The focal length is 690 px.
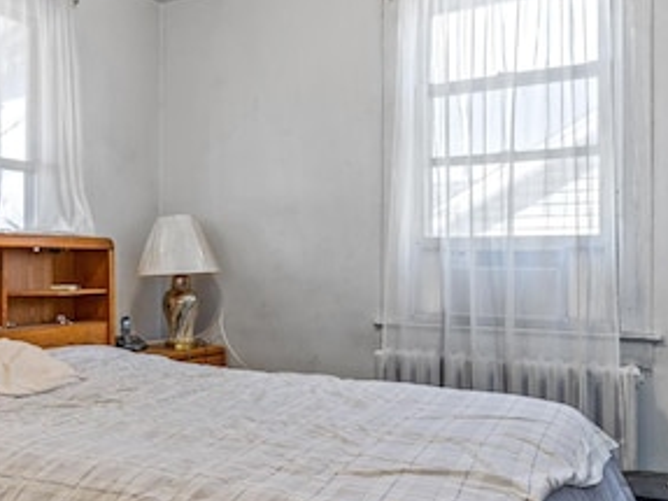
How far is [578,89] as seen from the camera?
3.09m

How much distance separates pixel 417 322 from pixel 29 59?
224cm

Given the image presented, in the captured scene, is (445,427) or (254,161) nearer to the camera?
(445,427)

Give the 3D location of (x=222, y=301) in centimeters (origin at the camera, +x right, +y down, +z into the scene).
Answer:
(-66, 30, 393)

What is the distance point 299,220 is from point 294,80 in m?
0.76

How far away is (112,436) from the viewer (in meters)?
1.58

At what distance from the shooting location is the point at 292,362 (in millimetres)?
3735

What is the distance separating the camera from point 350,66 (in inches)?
143

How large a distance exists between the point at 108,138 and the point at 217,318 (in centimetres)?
119

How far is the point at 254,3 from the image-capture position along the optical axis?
386 cm

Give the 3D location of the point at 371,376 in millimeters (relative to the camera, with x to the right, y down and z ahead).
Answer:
(167, 634, 3534)

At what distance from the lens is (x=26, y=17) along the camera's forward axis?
122 inches

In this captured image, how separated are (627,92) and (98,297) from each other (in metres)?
2.50

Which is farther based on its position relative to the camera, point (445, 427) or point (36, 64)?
point (36, 64)

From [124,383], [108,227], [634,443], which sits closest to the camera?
[124,383]

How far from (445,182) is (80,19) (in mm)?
2065

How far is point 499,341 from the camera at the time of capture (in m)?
3.21

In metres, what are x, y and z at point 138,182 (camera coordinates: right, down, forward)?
(-1.15, -0.40, 3.92)

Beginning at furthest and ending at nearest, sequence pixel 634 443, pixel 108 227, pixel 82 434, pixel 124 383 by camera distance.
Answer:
1. pixel 108 227
2. pixel 634 443
3. pixel 124 383
4. pixel 82 434

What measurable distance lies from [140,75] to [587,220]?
2515 mm

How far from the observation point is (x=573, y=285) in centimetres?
306

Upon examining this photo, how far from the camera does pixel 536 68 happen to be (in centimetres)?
316

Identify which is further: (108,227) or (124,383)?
(108,227)
